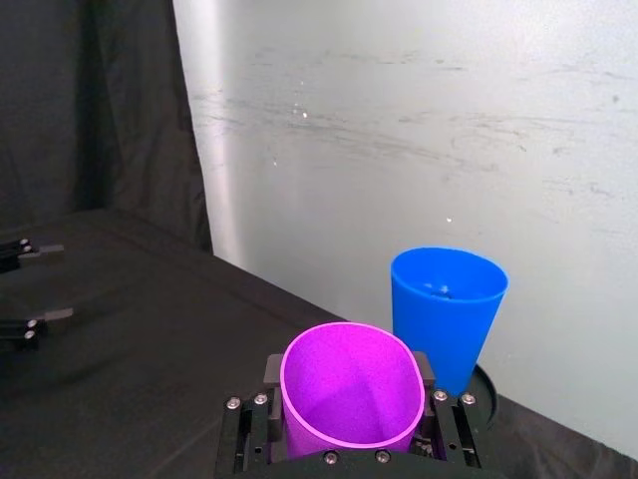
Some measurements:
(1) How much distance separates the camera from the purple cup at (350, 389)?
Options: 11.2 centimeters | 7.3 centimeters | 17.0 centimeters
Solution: 17.0 centimeters
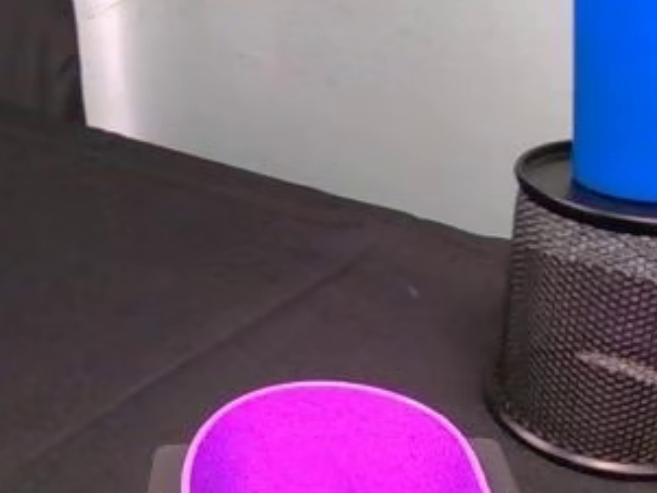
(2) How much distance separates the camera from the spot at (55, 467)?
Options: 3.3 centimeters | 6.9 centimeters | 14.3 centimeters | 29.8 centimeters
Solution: 29.8 centimeters
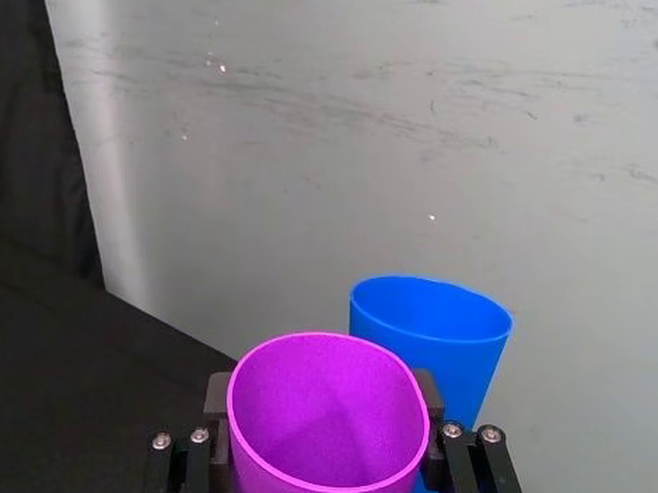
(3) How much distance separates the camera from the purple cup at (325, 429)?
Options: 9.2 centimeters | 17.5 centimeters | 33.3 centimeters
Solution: 17.5 centimeters
